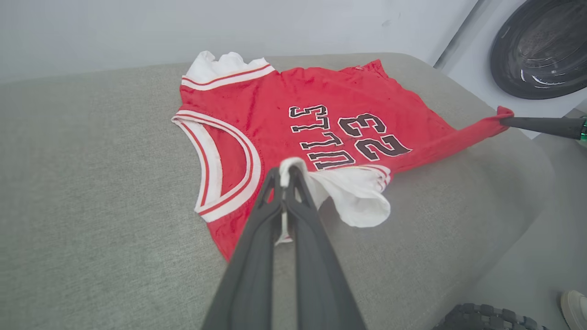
Between the spot at pixel <546, 111> and the spot at pixel <219, 167>, the nearer to the camera turns out to be the spot at pixel <219, 167>.
Between the spot at pixel <227, 65> and the spot at pixel <462, 28>, the nearer to the camera turns out to be the spot at pixel <227, 65>.
Between the spot at pixel <50, 282> and the spot at pixel <474, 173>, the nearer to the camera turns out to be the spot at pixel <50, 282>.
The spot at pixel <338, 159> is at a depth of 0.302 metres.
Going straight from the spot at pixel <474, 173> to the spot at pixel <462, 28> covers 1.073 metres.
The spot at pixel <50, 282> lies at a distance from the spot at pixel <227, 65> of about 0.352 metres.
